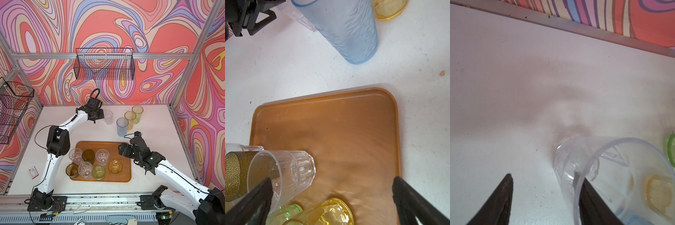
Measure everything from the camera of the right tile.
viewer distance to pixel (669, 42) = 32.0 cm.
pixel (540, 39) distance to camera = 18.0 cm.
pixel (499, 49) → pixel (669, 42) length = 36.8 cm.
